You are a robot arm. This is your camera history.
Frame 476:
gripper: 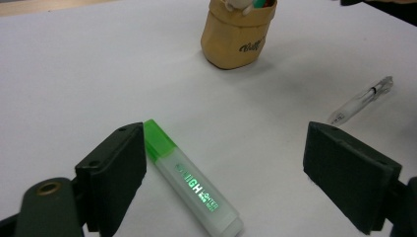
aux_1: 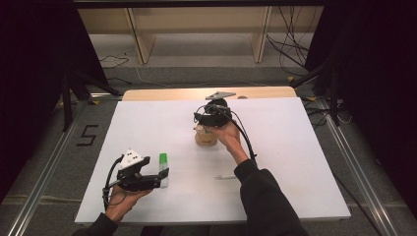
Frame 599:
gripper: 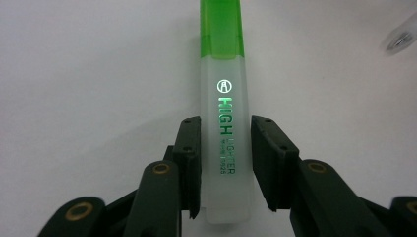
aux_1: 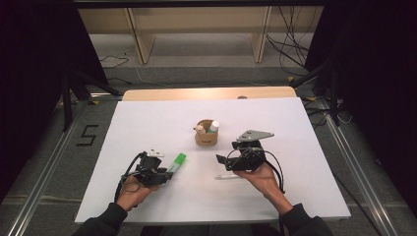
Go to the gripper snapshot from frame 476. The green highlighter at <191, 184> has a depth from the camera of 0.165 m.
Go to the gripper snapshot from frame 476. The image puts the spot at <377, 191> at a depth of 0.065 m.
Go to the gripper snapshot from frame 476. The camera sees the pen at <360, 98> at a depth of 0.264 m.
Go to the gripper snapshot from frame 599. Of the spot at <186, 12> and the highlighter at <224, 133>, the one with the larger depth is the spot at <186, 12>.
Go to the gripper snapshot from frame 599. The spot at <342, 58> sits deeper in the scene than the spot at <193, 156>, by 0.084 m.
